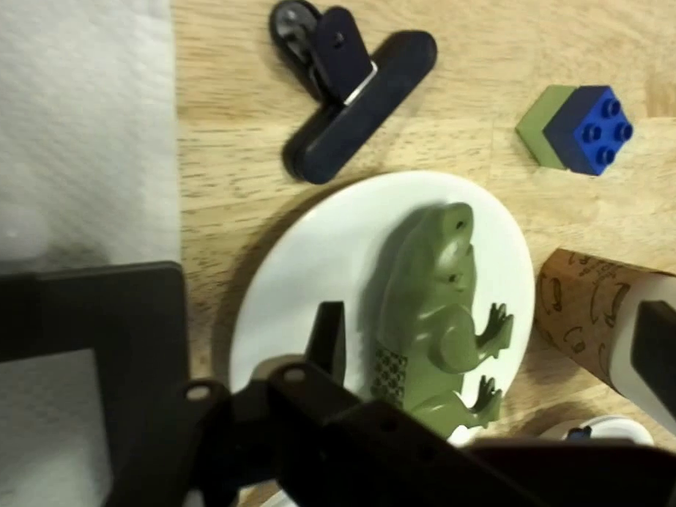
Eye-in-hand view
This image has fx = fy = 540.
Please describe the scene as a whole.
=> The scene is a light wooden surface viewed from above, with a green animal figure lying on a white plate near the middle. A dark clip and a blue-and-green block lie above the plate, while a brown patterned object with a white part is on the right. White textured material and a dark-framed object occupy the left side, and dark gripper parts extend across the bottom.
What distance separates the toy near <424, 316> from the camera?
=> 23.5cm
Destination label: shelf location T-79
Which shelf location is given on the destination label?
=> The label gives shelf location T-79.
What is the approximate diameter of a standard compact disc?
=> A standard compact disc is approximately 12 centimetres in diameter.
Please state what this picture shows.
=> The picture shows a wooden surface holding a green animal figure on a white plate, a dark clip, a blue-and-green block and several other items, with dark gripper parts in the foreground.
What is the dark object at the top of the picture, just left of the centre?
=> It is a dark-coloured clip, of the kind used to hold bags closed.
